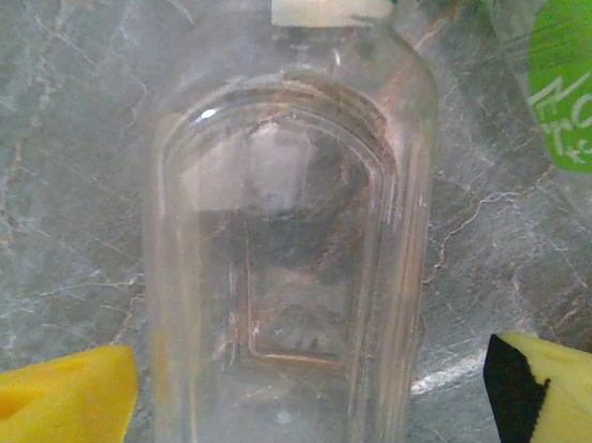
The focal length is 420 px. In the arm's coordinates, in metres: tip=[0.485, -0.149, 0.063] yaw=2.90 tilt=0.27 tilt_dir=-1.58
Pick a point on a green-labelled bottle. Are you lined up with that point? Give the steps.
Green-labelled bottle: at (577, 79)
Going straight down, the gripper lands at: (318, 280)
Error right in the picture ≈ 0.053 m
Error up in the picture ≈ 0.057 m
Picture right, in the arm's axes = (cos(yaw), sin(yaw)) = (cos(2.90), sin(2.90)) = (-0.971, 0.239)
Picture up, in the arm's axes = (-sin(yaw), cos(yaw)) = (-0.239, -0.971)
Move = error right · picture right + error up · picture up = 0.053 · (-0.971, 0.239) + 0.057 · (-0.239, -0.971) = (-0.065, -0.043) m
New position = tip + move = (0.485, -0.149) + (-0.065, -0.043) = (0.420, -0.192) m
Distance to move = √((-0.065)² + (-0.043)²) = 0.078 m
Lined up (within 0.02 m)? 0.078 ≥ 0.02, so no
